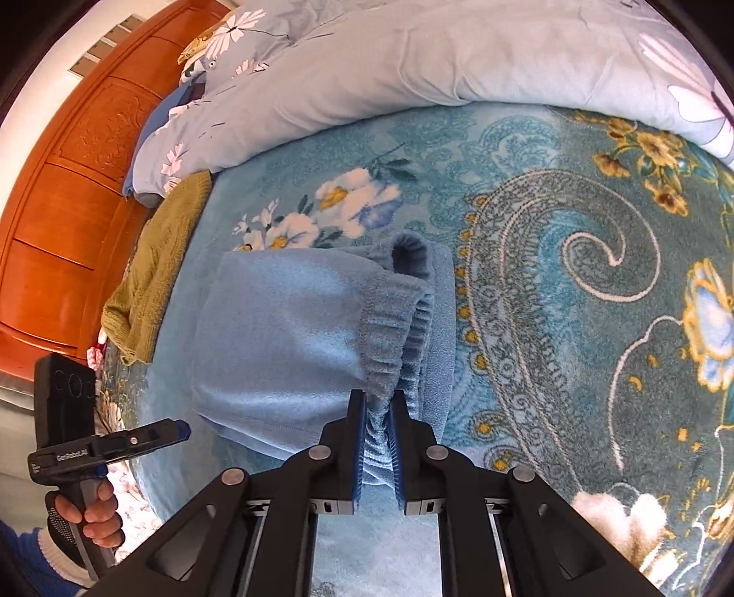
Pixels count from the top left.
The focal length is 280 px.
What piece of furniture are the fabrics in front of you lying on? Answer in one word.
Bed
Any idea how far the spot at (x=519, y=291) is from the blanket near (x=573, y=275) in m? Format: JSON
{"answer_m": 0.039}
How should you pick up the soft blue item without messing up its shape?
Grip through all its layers and lift it slowly, supporting it from below if possible so it doesn't unfold.
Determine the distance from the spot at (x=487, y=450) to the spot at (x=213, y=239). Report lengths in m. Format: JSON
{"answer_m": 0.424}
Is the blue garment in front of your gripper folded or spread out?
It is folded into a compact bundle.
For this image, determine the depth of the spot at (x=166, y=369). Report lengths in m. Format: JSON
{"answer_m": 0.348}
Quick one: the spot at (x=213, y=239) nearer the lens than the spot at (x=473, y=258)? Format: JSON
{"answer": false}
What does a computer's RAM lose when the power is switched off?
The data stored in it
